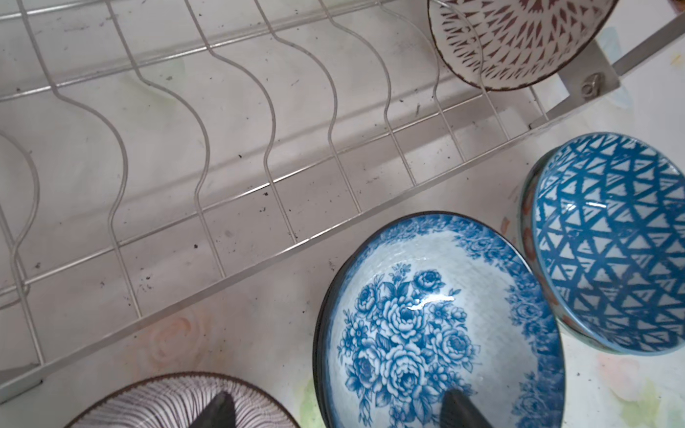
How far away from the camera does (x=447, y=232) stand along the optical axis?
0.158 meters

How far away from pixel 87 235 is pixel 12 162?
0.057 m

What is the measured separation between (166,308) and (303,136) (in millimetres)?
131

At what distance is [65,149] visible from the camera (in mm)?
192

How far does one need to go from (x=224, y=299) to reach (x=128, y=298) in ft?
0.166

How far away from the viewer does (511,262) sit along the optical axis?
0.529 feet

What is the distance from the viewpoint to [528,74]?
8.22 inches

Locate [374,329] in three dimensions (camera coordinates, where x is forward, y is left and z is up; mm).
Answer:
(175, -17, -58)

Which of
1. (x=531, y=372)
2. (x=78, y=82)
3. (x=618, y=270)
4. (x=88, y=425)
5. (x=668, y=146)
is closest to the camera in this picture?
(x=88, y=425)

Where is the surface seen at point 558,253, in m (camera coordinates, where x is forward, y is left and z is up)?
(0.228, -0.149, -0.026)

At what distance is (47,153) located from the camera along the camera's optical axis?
0.189 m

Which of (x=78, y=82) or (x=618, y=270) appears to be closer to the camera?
(x=78, y=82)

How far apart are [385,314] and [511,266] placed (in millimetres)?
68

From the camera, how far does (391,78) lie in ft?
0.851

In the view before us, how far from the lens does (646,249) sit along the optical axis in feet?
0.709

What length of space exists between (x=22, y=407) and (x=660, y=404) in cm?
40.8

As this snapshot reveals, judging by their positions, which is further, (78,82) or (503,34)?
(503,34)

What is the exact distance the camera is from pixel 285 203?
21.4 cm

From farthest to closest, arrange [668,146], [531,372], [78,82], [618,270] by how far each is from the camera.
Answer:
[668,146] > [618,270] > [78,82] > [531,372]

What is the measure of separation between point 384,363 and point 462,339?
47 millimetres

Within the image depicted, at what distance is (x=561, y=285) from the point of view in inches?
8.64

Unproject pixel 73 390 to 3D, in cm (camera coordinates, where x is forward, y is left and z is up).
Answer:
(16.4, 13.7, -8.5)

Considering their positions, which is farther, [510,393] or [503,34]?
[503,34]
